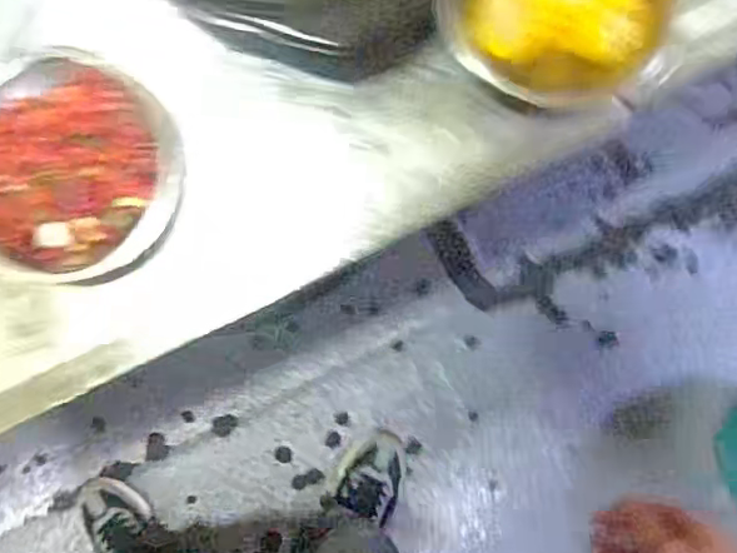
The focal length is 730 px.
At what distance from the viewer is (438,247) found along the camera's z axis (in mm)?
1291

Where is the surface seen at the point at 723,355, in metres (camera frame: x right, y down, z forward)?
(0.612, 0.140, 1.310)

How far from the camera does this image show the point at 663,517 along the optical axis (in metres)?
0.603

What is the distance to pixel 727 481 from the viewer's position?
1.242 metres

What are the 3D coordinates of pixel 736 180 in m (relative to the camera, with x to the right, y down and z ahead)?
(0.647, -0.168, 1.343)

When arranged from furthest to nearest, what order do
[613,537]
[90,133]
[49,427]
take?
[49,427]
[613,537]
[90,133]

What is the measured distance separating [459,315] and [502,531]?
39.4 cm

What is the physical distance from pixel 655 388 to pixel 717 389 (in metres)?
0.095

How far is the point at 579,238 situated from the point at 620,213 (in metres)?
0.083

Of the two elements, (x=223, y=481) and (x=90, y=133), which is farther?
(x=223, y=481)

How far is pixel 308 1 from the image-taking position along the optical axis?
0.536 meters

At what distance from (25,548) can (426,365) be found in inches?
31.71

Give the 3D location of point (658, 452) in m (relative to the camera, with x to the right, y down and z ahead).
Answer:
(0.499, 0.307, 1.299)

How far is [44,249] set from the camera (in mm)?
513

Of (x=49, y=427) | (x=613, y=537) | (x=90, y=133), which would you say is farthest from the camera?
(x=49, y=427)

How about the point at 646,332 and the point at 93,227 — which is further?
the point at 646,332

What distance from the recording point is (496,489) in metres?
1.326

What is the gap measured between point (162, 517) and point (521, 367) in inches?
27.74

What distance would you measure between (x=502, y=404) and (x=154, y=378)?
632 mm

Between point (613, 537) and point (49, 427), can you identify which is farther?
point (49, 427)

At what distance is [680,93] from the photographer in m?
1.277

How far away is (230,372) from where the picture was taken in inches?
51.10

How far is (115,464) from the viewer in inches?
50.64
